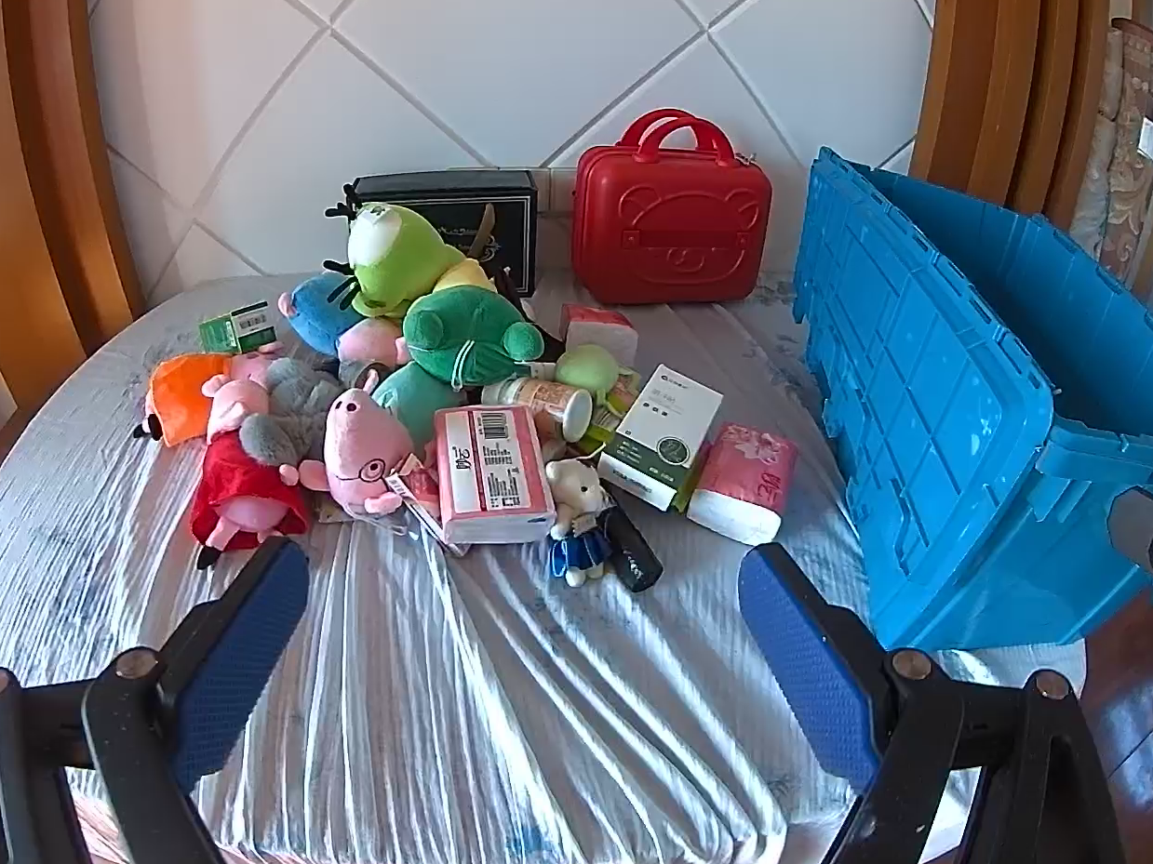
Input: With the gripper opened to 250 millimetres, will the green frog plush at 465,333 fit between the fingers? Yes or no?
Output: Yes
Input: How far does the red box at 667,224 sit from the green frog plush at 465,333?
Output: ~37.6 centimetres
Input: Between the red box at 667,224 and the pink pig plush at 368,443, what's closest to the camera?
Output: The pink pig plush
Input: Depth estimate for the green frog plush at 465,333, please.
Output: ~54.0 centimetres
